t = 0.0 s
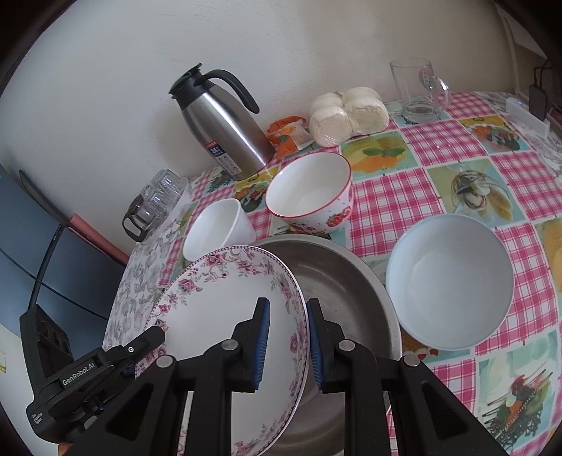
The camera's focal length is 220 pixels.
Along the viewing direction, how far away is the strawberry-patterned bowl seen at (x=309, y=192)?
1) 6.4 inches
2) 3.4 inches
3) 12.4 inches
3) 12.4 inches
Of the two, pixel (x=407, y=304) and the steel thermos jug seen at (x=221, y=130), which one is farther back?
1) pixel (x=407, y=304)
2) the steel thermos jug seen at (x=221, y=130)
2) the steel thermos jug seen at (x=221, y=130)
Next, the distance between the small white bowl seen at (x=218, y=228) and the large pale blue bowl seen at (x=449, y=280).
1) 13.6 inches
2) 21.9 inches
1) 13.6 inches
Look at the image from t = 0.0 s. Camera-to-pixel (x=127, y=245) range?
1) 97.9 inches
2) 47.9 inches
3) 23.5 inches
2) 47.9 inches
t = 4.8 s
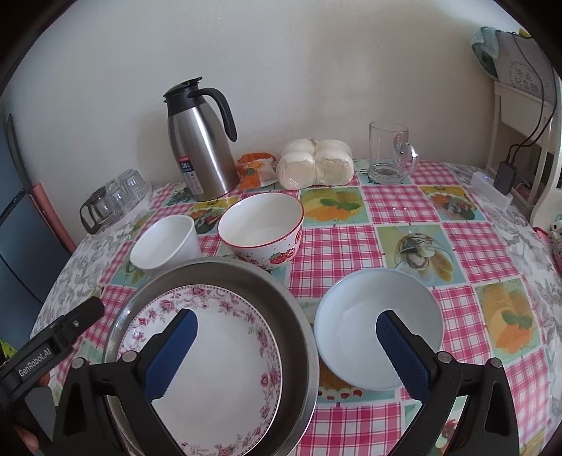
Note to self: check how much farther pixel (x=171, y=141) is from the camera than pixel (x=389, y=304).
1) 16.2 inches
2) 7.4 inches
2) 7.4 inches
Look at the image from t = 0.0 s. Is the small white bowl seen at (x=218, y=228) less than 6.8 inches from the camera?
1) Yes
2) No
2) No
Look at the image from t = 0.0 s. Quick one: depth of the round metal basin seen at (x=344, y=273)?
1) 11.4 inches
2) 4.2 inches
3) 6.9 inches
3) 6.9 inches
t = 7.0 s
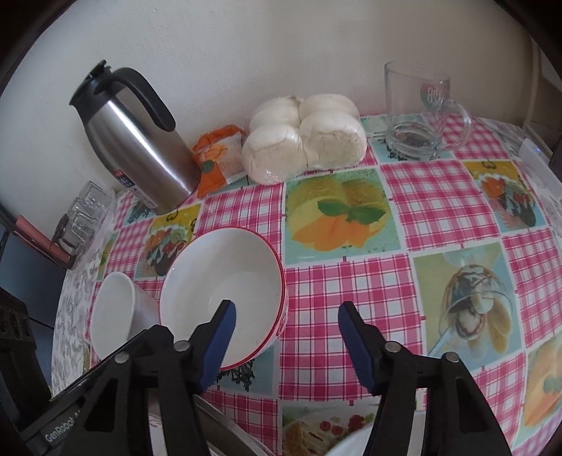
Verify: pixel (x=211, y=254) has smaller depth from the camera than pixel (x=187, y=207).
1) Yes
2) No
1) Yes
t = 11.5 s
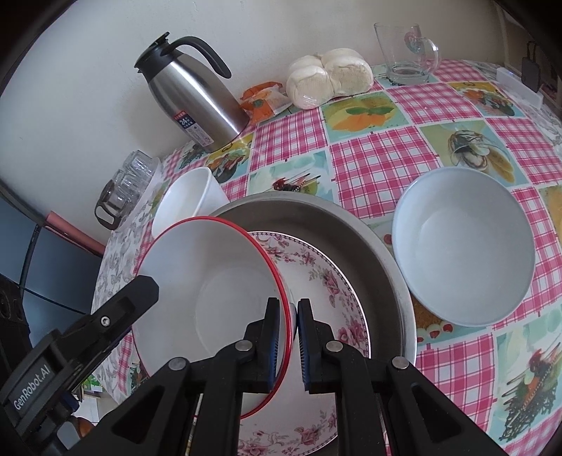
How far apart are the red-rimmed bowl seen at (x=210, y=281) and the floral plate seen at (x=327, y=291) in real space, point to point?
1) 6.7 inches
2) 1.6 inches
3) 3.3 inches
3) 3.3 inches
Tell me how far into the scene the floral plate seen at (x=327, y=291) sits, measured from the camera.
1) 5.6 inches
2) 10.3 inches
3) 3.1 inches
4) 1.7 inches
1) 5.6 inches
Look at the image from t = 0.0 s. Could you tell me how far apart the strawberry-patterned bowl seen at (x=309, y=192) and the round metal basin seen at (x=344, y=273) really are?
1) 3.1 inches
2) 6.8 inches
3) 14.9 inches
2) 6.8 inches
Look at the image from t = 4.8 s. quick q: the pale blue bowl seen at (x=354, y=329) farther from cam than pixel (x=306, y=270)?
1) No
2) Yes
1) No
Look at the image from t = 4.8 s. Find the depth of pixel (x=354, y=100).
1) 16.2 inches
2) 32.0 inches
1) 16.2 inches
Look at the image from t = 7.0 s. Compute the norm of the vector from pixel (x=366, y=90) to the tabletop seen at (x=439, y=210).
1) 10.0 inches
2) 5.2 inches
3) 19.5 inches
1) 10.0 inches
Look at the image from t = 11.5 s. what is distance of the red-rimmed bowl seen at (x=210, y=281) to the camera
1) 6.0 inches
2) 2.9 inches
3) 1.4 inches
1) 6.0 inches
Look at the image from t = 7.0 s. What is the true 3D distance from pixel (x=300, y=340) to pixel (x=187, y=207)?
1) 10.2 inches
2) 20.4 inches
1) 10.2 inches
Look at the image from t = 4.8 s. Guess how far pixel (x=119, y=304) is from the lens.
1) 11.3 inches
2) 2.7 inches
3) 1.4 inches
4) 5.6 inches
1) 11.3 inches
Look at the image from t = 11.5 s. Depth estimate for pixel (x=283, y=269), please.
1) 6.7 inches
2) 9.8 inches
1) 6.7 inches
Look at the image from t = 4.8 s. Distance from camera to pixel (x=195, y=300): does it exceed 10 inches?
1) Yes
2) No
2) No
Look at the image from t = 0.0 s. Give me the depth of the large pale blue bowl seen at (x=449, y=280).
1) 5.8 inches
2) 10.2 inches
1) 5.8 inches
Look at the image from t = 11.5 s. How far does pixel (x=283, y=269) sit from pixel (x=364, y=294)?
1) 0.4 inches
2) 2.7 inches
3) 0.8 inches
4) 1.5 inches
2) 2.7 inches
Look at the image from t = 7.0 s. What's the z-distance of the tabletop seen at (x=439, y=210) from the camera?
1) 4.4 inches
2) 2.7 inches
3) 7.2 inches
3) 7.2 inches
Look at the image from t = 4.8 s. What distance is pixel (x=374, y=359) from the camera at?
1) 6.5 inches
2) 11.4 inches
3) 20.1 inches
1) 6.5 inches
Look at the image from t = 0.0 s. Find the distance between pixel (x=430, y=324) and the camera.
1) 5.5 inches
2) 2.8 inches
1) 5.5 inches
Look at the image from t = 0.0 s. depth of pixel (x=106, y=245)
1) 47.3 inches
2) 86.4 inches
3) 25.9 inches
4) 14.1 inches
1) 47.3 inches
